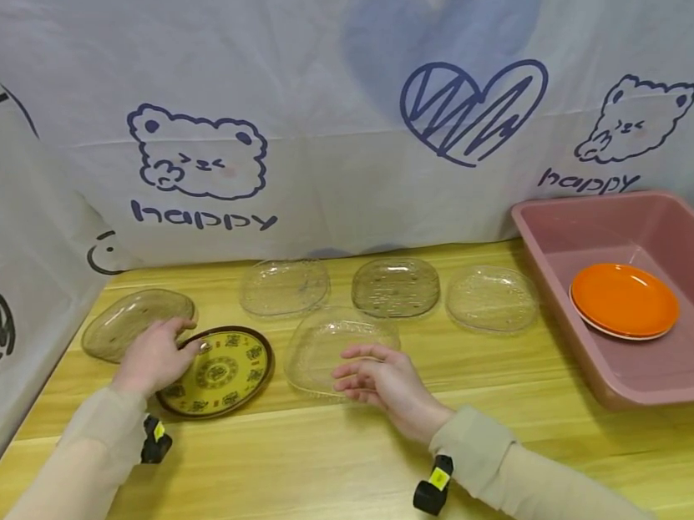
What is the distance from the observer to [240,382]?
1.986 feet

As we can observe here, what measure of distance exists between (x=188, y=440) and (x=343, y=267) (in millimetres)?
354

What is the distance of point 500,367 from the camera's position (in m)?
0.57

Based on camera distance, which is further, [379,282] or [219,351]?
[379,282]

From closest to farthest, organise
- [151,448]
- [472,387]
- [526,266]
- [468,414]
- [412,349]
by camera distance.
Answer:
1. [468,414]
2. [151,448]
3. [472,387]
4. [412,349]
5. [526,266]

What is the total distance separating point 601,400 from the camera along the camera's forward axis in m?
0.52

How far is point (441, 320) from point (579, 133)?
0.37 metres

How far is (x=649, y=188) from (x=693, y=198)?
0.07 meters

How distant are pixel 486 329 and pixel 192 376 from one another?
424 millimetres

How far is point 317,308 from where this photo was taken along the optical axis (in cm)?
69.1

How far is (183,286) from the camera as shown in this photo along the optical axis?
0.76 meters

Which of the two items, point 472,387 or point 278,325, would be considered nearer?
point 472,387

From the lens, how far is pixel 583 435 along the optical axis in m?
0.49

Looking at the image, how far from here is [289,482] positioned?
0.50m

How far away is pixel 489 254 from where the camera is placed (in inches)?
29.00

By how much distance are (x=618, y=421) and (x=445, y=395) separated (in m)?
0.22

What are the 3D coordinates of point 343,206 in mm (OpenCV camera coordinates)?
(-4, -92, 658)

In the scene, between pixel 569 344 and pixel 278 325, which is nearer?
pixel 569 344

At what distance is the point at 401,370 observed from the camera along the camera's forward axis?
17.83 inches

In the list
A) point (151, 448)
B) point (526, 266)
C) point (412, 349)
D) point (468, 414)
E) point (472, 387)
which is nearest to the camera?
point (468, 414)

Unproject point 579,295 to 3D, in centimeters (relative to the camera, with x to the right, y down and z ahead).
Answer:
(35.9, 6.2, 60.8)

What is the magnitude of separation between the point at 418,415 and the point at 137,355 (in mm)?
328

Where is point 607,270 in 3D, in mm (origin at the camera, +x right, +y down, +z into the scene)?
(408, 18, 608)
